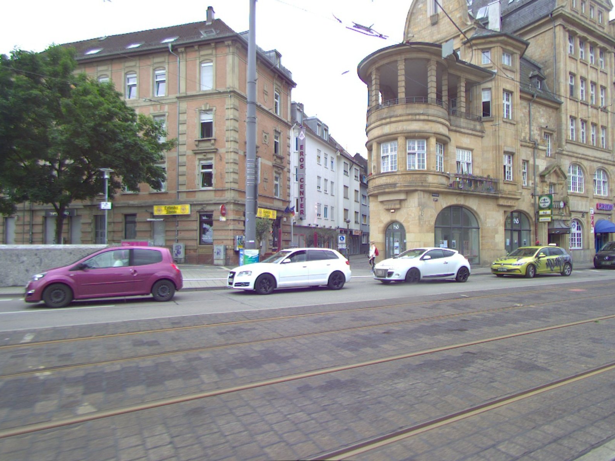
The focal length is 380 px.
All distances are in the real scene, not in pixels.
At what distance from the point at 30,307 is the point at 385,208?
59.8 feet

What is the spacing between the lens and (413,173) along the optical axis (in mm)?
21584

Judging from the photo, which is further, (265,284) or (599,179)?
(599,179)

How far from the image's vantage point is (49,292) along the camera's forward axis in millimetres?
9050

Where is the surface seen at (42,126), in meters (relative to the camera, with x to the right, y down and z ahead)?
(-15.00, -5.66, 21.70)

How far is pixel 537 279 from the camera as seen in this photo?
1443 centimetres

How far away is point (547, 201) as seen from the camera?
86.8 feet

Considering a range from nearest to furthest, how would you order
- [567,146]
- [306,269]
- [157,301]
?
[157,301]
[306,269]
[567,146]

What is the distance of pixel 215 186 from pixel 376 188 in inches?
463

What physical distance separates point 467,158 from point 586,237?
1560 centimetres

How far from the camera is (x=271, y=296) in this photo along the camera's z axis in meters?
10.1

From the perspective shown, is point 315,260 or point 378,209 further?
point 378,209

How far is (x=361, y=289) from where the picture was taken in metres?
11.6

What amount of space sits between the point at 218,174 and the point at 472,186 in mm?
17249

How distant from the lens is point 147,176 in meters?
24.2

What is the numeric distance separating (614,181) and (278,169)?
3129cm

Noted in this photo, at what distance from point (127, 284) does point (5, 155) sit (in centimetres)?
1961

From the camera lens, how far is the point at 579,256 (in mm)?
30797

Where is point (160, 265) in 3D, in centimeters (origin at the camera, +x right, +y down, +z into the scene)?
(-390, 89, 1012)

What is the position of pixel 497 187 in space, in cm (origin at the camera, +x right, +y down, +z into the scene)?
(1243, -270, 2454)

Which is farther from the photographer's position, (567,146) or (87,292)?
(567,146)

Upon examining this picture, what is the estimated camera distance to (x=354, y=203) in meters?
51.2

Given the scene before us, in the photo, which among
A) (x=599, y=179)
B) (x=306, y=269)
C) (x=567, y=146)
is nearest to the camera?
(x=306, y=269)
